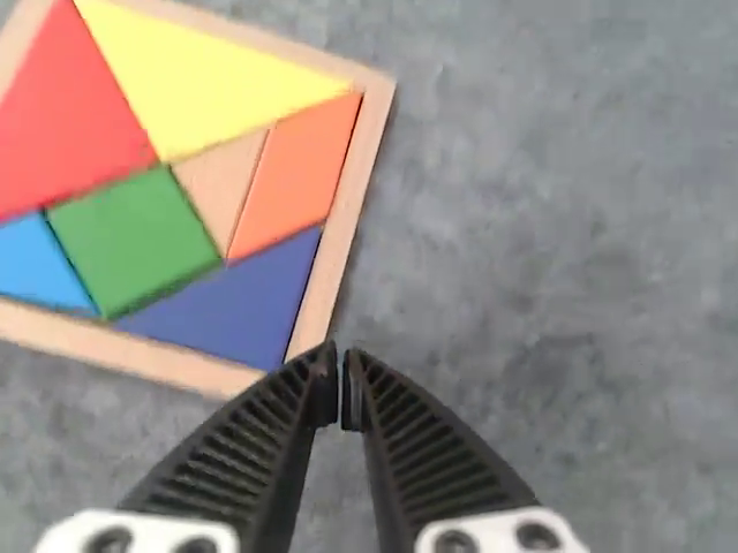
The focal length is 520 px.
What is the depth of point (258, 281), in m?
0.153
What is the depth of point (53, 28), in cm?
16.5
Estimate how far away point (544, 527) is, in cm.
7.5
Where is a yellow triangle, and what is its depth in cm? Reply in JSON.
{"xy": [198, 89], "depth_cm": 16.8}
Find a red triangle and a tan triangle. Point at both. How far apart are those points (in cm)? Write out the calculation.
Red triangle: pixel (73, 137), depth ≈ 15.5 cm
Tan triangle: pixel (216, 175), depth ≈ 15.9 cm
Gap in the image plane ≈ 4.2 cm
Depth gap = 15.9 - 15.5 = 0.4 cm
Total distance = √(gap in the image plane² + depth gap²) = √(4.2² + 0.4²) = 4.2 cm
